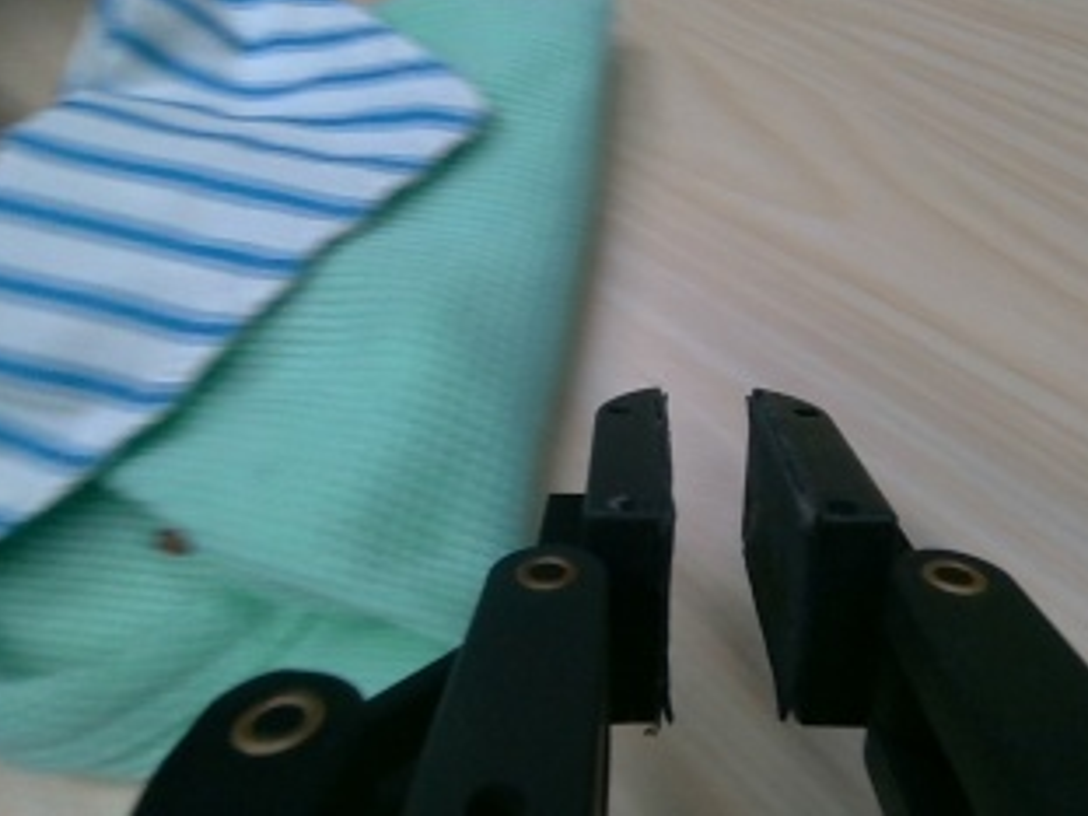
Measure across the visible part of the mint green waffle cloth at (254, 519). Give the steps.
Real span ~ 16.5 cm
Edges: (42, 770), (601, 110)
Apparent span = sqrt((601 - 42)**2 + (770 - 110)**2) = 865 px
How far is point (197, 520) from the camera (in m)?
0.130
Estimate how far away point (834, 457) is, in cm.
8.3
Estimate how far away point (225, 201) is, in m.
0.173
